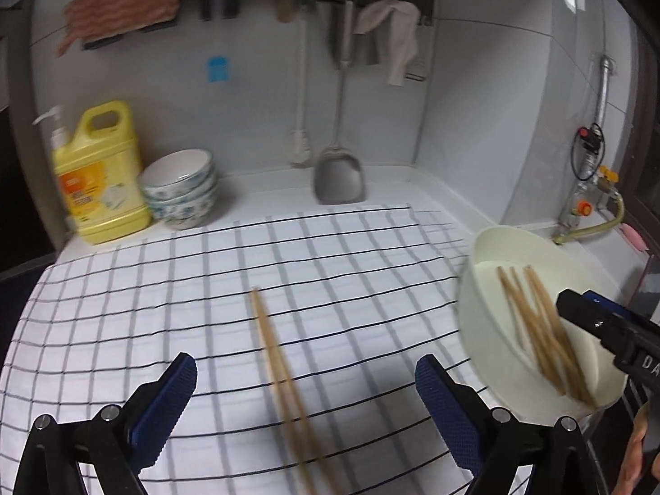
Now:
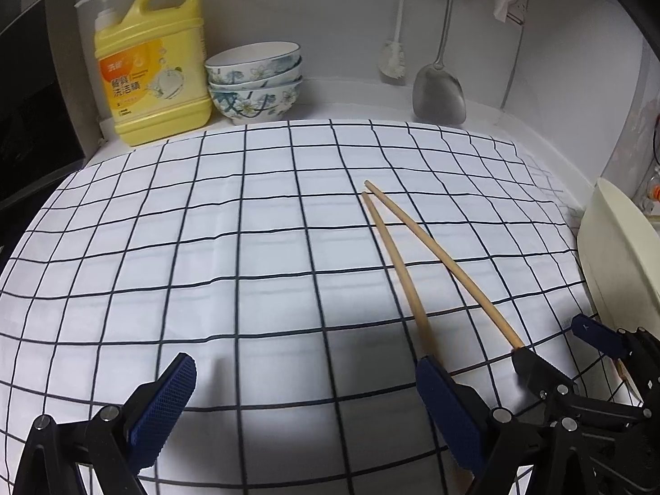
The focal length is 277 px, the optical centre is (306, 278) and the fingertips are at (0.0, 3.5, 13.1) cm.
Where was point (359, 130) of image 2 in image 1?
[260, 229]
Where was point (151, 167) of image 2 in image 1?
[108, 272]
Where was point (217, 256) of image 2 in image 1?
[154, 348]
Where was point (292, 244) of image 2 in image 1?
[200, 338]
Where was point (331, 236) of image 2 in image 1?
[227, 329]
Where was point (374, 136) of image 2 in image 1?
[271, 233]
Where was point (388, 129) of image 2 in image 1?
[284, 224]
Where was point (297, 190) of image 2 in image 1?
[206, 293]
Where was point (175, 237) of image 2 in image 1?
[129, 333]
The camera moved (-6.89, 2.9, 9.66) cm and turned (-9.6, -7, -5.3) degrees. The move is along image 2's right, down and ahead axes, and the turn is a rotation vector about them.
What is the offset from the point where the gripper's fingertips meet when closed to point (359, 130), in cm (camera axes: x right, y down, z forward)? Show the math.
In image 1: (260, 229)
Lens distortion: too large to triangulate
Depth ≈ 27.0 cm
Right of the camera ≈ 5.9 cm
Down from the camera ≈ -16.3 cm
From the fingertips = (right, down, depth) - fingertips = (5.9, -16.3, 27.0) - (0.0, 3.5, 13.1) = (5.9, -19.8, 13.9) cm
Between the fingers? no
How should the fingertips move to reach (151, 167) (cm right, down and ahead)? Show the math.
In image 1: (108, 272)
Lens distortion: too large to triangulate
Depth ≈ 23.6 cm
Right of the camera ≈ -16.0 cm
Down from the camera ≈ -11.4 cm
From the fingertips = (right, down, depth) - fingertips = (-16.0, -11.4, 23.6) - (0.0, 3.5, 13.1) = (-16.0, -14.9, 10.5) cm
Between the fingers? no
